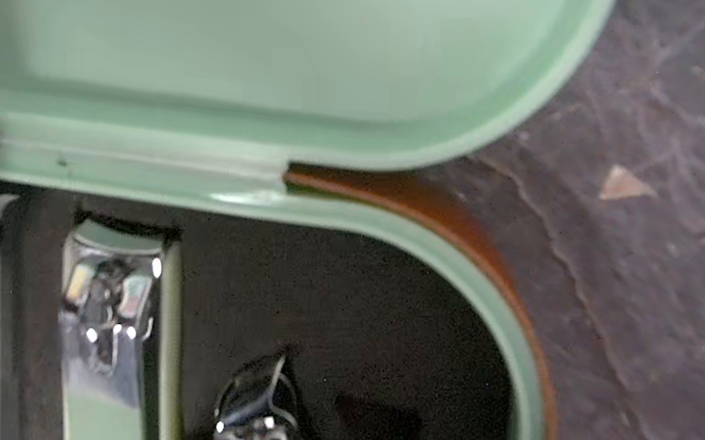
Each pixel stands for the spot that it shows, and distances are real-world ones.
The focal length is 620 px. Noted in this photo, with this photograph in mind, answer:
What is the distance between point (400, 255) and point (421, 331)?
0.035 ft

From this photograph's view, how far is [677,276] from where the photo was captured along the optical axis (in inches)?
3.66

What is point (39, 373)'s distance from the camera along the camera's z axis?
99 millimetres

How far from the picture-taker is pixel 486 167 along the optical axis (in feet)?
0.298

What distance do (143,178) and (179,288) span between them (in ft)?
0.064

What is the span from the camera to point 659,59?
8.6 cm

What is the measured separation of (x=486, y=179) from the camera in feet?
0.300

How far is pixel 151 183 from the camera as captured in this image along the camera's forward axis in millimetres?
78

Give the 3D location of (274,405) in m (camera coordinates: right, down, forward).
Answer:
(-0.012, 0.024, 0.091)

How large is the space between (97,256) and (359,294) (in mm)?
39

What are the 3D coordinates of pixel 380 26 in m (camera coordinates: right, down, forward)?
(0.003, -0.023, 0.078)

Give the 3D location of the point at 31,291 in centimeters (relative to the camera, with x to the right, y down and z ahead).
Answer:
(-5.3, 1.1, 9.5)

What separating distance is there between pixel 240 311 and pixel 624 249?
54 mm

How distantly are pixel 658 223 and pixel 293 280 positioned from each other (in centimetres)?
5.0

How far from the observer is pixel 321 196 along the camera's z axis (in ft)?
0.257

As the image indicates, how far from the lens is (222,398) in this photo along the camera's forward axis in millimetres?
94

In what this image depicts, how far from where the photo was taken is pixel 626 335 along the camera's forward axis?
0.096 metres

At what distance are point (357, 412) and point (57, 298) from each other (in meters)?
0.049
